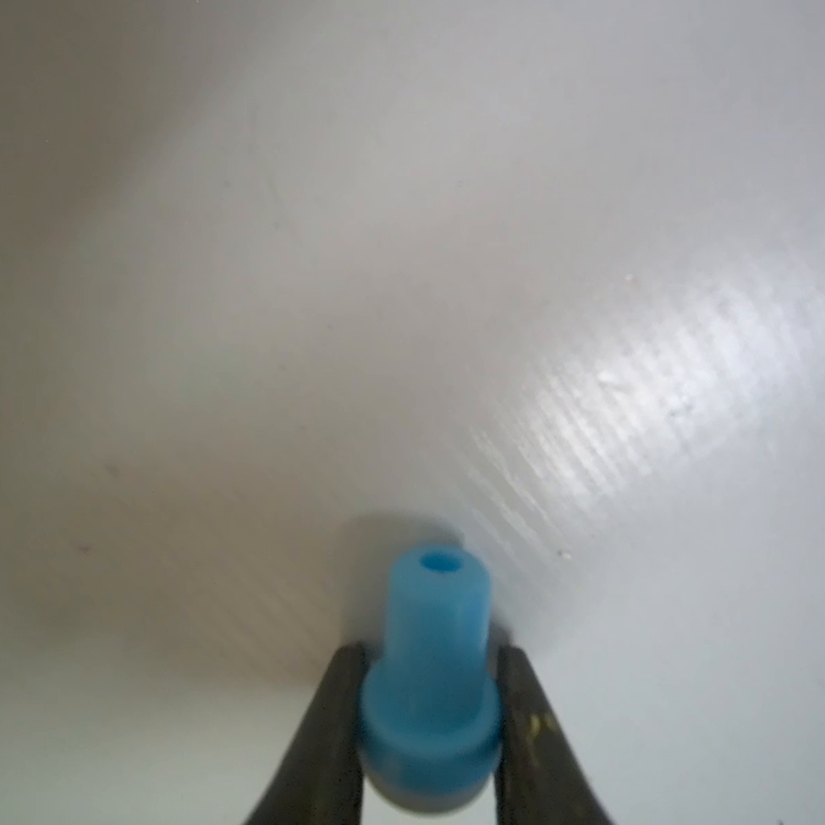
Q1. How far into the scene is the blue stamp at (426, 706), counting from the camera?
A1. 7.4 centimeters

